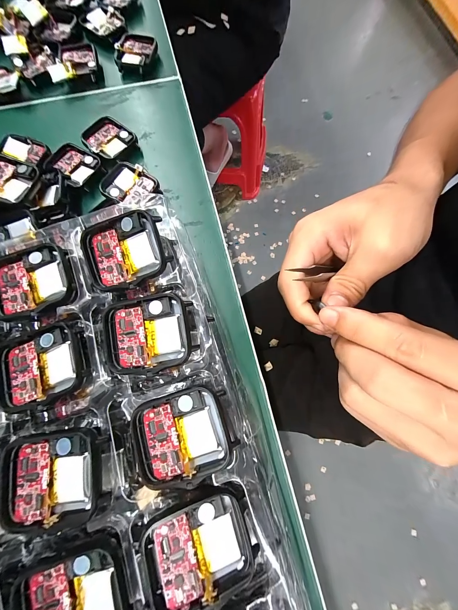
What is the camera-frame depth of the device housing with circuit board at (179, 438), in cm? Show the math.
Opposite edges: (134, 454), (231, 424)
Actual size across the line of sight ≈ 4.7 cm
Size in pixels = √((231 - 134)² + (454 - 424)²) = 102 px
Focal length ≈ 230 px
Depth = focal length · actual size / size in pixels = 230 · 4.7 / 102 = 10.6 cm
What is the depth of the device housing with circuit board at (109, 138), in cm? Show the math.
Opposite edges: (91, 152), (124, 126)
Actual size across the line of sight ≈ 3.8 cm
Size in pixels = √((124 - 91)² + (152 - 126)²) = 42 px
Depth = focal length · actual size / size in pixels = 230 · 3.8 / 42 = 20.8 cm
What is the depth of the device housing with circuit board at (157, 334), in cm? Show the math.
Opposite edges: (106, 346), (199, 346)
Actual size across the line of sight ≈ 4.8 cm
Size in pixels = 199 - 106 = 93 px
Depth = focal length · actual size / size in pixels = 230 · 4.8 / 93 = 11.9 cm
